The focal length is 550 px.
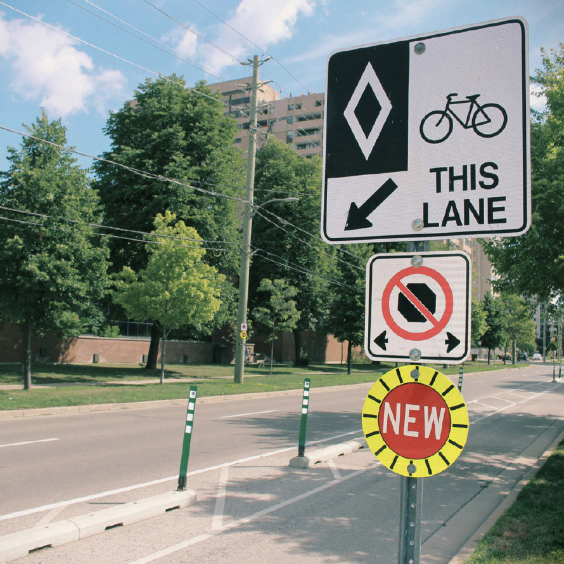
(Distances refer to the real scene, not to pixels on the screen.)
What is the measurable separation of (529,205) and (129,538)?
5052 mm

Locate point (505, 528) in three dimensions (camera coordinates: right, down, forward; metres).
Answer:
(2.38, 2.63, 5.87)

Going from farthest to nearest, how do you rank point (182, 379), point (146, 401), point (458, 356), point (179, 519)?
point (182, 379) → point (146, 401) → point (179, 519) → point (458, 356)

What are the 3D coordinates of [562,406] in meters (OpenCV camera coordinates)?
(10.78, 4.78, 21.17)

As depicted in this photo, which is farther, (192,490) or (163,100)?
(163,100)

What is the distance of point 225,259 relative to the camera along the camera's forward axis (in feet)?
107

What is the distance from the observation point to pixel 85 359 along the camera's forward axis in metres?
35.7

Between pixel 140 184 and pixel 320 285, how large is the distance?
17.3 metres

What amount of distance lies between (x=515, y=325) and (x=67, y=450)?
69483 millimetres

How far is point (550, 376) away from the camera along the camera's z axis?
46688 millimetres

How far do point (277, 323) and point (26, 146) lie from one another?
19.6 metres

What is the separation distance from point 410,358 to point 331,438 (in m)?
10.0

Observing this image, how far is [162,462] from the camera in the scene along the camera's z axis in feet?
29.0

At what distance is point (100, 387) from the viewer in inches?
841

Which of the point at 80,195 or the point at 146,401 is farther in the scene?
the point at 80,195

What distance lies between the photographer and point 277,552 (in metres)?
5.24

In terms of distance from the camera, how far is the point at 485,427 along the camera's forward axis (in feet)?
48.4

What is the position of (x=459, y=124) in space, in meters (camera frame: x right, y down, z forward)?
(0.71, -0.63, 2.19)

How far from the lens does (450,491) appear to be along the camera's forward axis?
7.93 metres

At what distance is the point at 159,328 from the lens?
27.5 metres

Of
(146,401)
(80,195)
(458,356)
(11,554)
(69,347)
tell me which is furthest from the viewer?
(69,347)

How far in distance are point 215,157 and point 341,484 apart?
998 inches

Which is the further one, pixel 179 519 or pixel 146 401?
pixel 146 401
